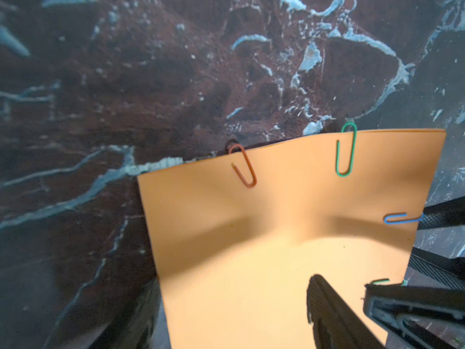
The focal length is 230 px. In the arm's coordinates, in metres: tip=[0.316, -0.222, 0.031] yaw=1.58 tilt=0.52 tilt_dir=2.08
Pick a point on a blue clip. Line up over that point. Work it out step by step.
Blue clip: pixel (400, 218)
Going straight down, the gripper lands at: (223, 265)
Offset right in the image ≈ 0.115 m
Offset up in the image ≈ 0.002 m
Image right, in the arm's axes = (cos(yaw), sin(yaw)) = (cos(1.58), sin(1.58)) = (-0.009, 1.000)
Image up, in the arm's axes = (-sin(yaw), cos(yaw)) = (-1.000, -0.009)
Move = offset right · image right + offset up · image up = 0.115 · (-0.009, 1.000) + 0.002 · (-1.000, -0.009) = (-0.003, 0.115) m
Target = tip + move = (0.316, -0.222) + (-0.003, 0.115) = (0.313, -0.107) m
Distance to move = √((-0.003)² + 0.115²) = 0.115 m
Lined up to begin with (within 0.02 m)? 0.115 ≥ 0.02, so no
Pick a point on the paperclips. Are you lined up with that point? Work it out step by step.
Paperclips: pixel (346, 149)
Going straight down, the gripper lands at: (223, 265)
Offset right in the image ≈ 0.073 m
Offset up in the image ≈ 0.045 m
Image right, in the arm's axes = (cos(yaw), sin(yaw)) = (cos(1.58), sin(1.58)) = (-0.009, 1.000)
Image up, in the arm's axes = (-sin(yaw), cos(yaw)) = (-1.000, -0.009)
Move = offset right · image right + offset up · image up = 0.073 · (-0.009, 1.000) + 0.045 · (-1.000, -0.009) = (-0.046, 0.073) m
Target = tip + move = (0.316, -0.222) + (-0.046, 0.073) = (0.270, -0.149) m
Distance to move = √((-0.046)² + 0.073²) = 0.086 m
Lined up (within 0.02 m)? 0.086 ≥ 0.02, so no
